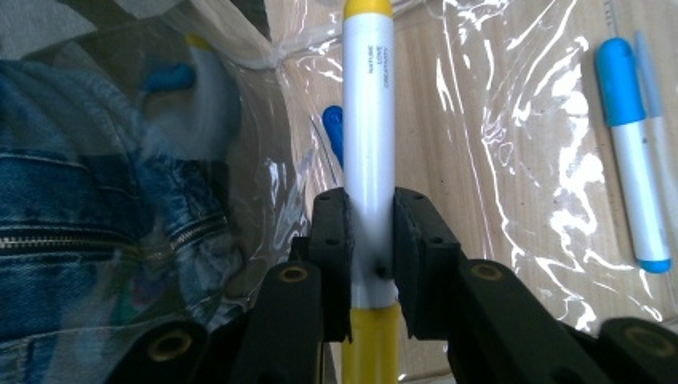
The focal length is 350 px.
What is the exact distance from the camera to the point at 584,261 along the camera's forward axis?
21.4 centimetres

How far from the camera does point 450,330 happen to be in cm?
8.2

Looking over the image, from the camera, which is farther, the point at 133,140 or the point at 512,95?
the point at 133,140

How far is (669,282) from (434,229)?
0.220 meters

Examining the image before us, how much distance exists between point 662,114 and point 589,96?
0.140 feet

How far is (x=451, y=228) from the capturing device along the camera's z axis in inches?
8.70

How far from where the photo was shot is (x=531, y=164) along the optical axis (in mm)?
210

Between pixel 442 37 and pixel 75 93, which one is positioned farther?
pixel 75 93

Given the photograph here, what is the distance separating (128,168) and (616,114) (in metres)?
0.325

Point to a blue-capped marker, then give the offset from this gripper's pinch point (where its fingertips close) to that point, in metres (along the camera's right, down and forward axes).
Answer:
(635, 160), offset (0.156, -0.024, 0.079)

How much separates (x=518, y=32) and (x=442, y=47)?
0.044 metres

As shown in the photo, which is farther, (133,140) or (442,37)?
(133,140)

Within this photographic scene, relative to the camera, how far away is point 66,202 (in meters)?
0.205

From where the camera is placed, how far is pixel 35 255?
0.184 m

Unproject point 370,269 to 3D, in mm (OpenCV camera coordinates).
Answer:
(11, 26, 115)

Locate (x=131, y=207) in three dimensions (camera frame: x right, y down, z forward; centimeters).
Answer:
(-15.3, 1.1, 25.6)

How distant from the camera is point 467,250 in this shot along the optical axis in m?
0.221

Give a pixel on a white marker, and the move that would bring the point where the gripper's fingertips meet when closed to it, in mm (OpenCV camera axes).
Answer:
[368, 120], offset (1, -30, 3)

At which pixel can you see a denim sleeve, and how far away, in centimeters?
(82, 199), 21.4 centimeters

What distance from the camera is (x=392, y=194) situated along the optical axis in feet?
0.394
